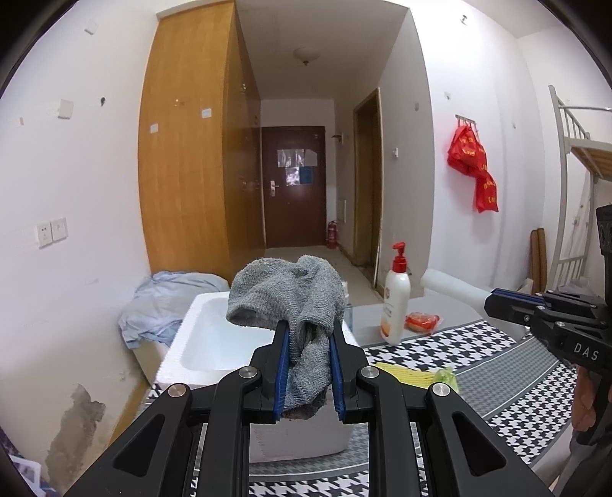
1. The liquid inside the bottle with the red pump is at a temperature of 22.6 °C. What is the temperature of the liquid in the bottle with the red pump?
22.6 °C
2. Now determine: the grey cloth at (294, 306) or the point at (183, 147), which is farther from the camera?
point at (183, 147)
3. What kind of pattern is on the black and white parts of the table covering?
Houndstooth-like check
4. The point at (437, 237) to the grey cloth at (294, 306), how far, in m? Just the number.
1.53
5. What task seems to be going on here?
Moving a towel with a gripper
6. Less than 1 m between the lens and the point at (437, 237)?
no
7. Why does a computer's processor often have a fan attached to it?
The fan carries away heat so the processor doesn't overheat.
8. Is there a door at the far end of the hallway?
Yes, there is
